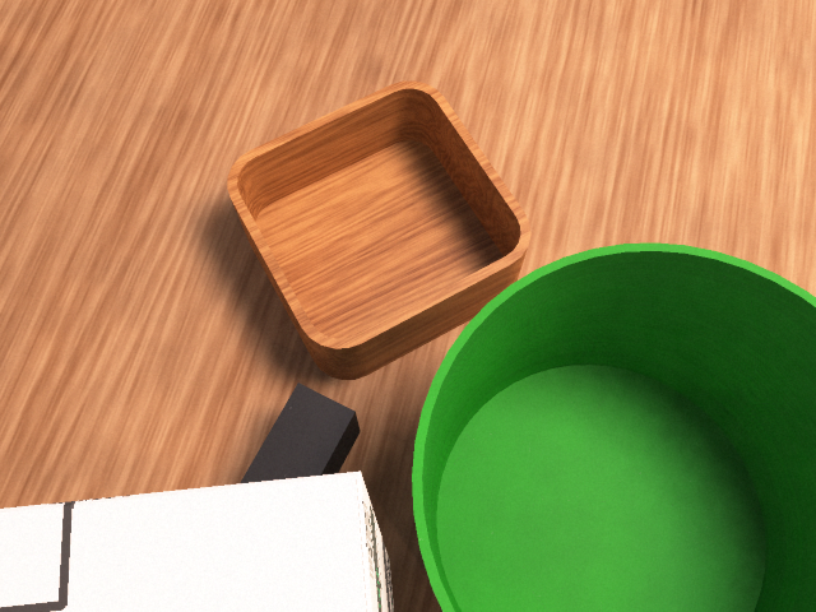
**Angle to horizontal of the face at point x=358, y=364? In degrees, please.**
About 90 degrees

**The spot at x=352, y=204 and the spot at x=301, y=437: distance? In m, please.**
About 0.132 m

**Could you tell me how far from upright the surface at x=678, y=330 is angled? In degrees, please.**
About 5 degrees

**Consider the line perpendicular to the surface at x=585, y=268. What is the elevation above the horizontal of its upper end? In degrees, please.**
About 2 degrees

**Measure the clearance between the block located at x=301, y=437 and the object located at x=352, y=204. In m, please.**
About 0.016 m

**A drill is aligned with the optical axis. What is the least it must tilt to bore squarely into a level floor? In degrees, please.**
About 21 degrees

